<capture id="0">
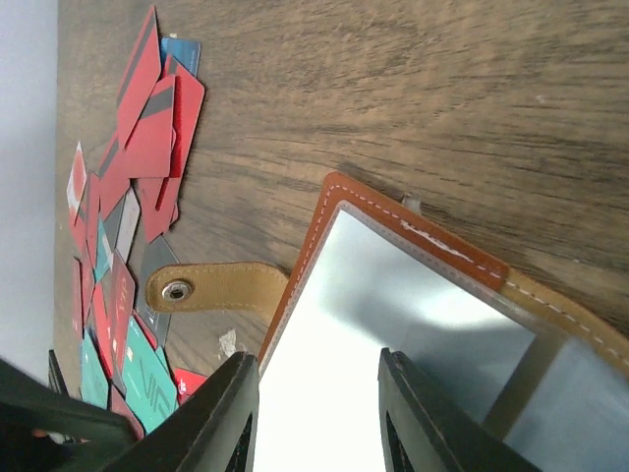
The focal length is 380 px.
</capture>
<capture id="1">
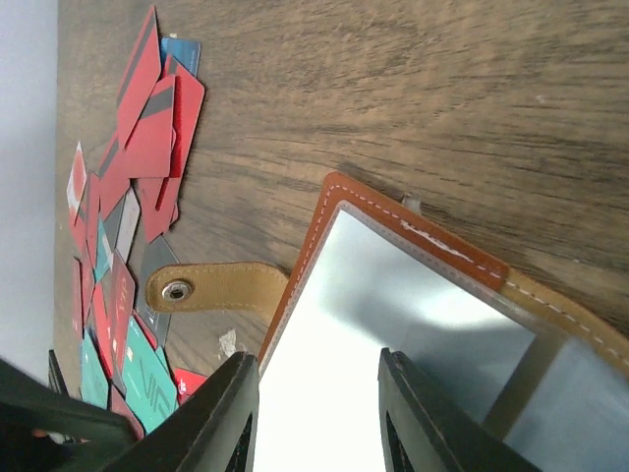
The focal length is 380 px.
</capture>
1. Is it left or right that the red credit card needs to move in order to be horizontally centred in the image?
right
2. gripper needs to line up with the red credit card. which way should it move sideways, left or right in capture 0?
left
